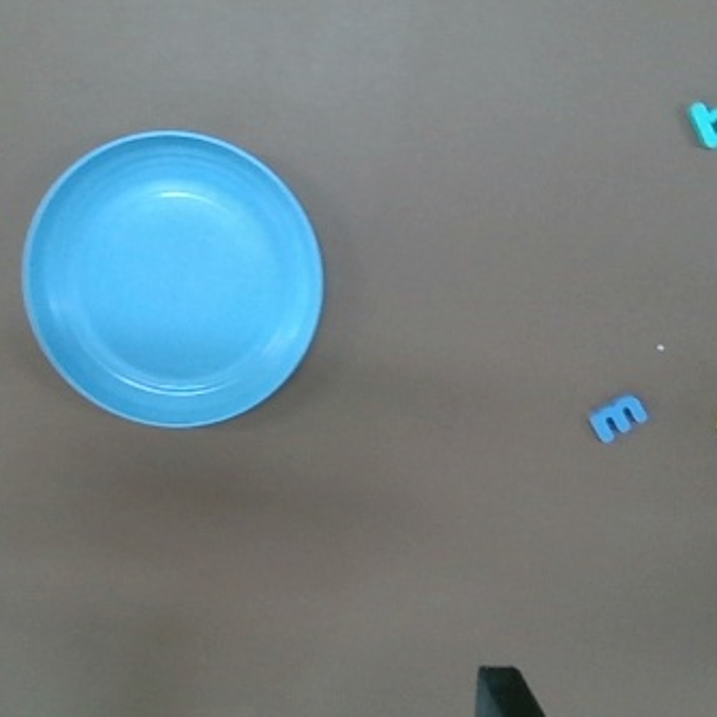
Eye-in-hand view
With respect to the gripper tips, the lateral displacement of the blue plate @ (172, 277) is 69 mm to the left.
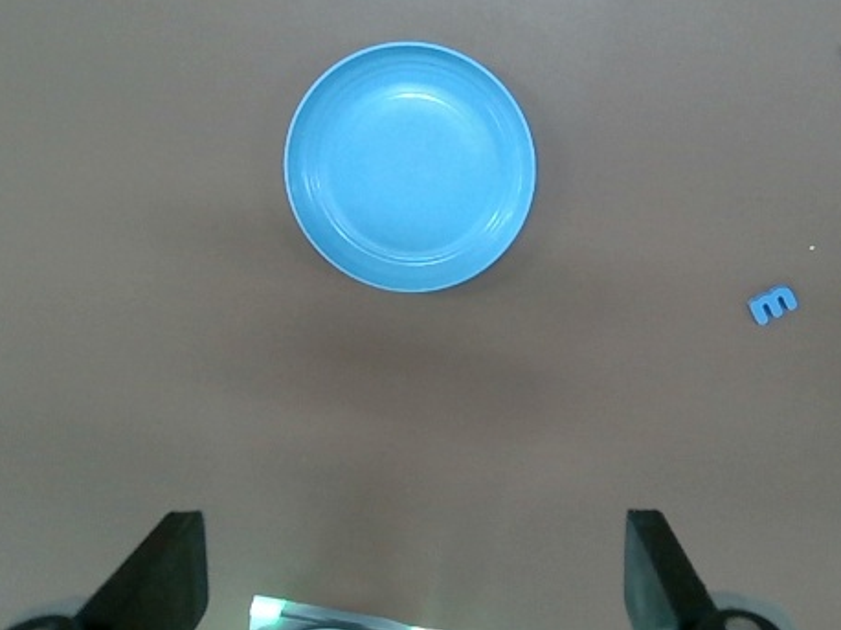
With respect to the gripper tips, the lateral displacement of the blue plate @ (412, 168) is 31 mm to the left.
